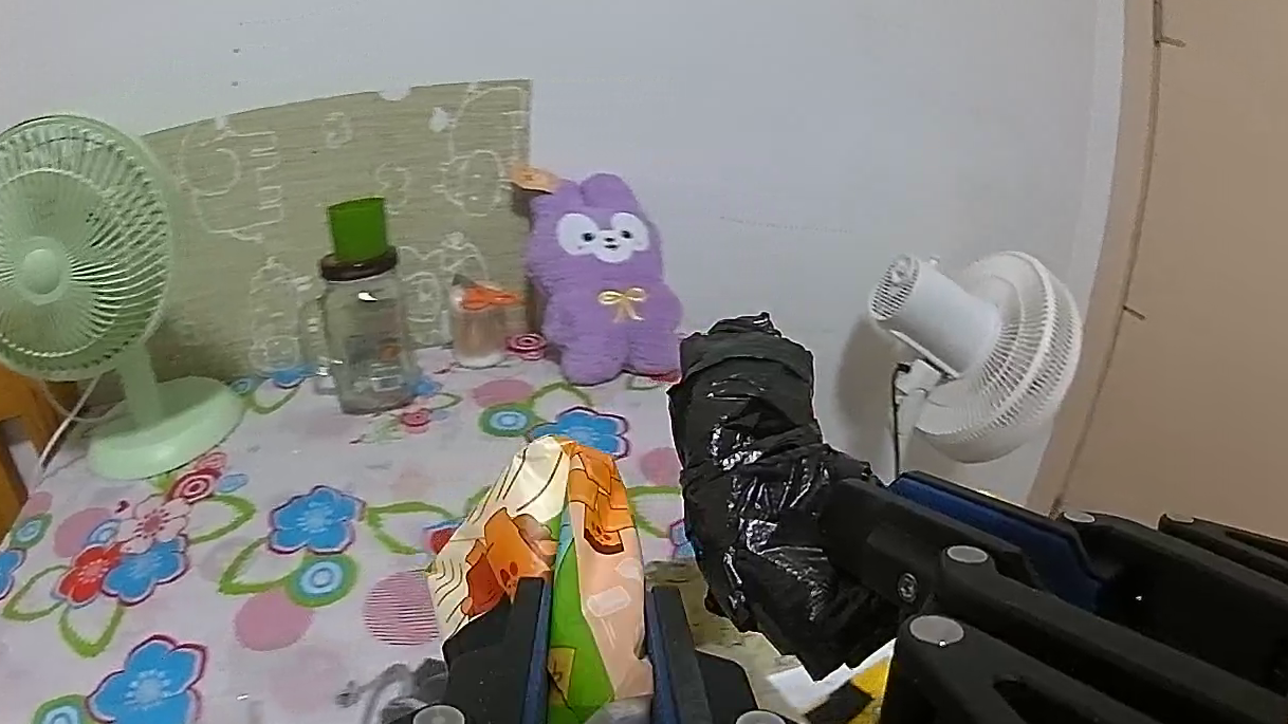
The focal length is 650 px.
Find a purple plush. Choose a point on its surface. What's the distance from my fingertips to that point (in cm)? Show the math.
Where the fingertips would meet: pixel (590, 601), depth ~ 13.1 cm
Purple plush: pixel (608, 279), depth ~ 59.8 cm
Forward = object depth - fingertip depth = 59.8 - 13.1 = 46.7 cm
Right of the fingertips ~ 1.6 cm
Down from the fingertips ~ -17.6 cm
Distance = sqrt(forward**2 + right**2 + down**2) = sqrt(46.7**2 + 1.6**2 + (-17.6)**2) = 49.9 cm
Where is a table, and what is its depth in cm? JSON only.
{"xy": [183, 591], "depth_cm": 36.6}
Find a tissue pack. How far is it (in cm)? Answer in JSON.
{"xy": [553, 549], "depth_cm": 11.9}
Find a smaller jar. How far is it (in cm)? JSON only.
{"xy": [484, 326], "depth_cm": 62.8}
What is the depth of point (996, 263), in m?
0.718
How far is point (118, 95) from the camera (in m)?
0.461
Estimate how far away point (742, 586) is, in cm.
13.4
